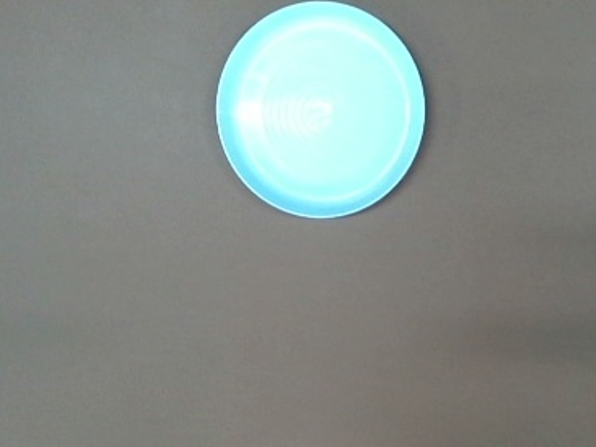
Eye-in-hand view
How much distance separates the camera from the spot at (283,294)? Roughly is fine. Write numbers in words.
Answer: sixty-one centimetres
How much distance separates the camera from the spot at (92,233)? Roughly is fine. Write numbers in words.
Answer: sixty-four centimetres
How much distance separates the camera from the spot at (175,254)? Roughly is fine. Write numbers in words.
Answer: sixty-two centimetres
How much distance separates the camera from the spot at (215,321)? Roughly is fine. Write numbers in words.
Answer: sixty-two centimetres
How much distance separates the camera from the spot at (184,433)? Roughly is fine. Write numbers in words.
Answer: sixty-four centimetres
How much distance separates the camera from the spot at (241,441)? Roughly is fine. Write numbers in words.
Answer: sixty-three centimetres
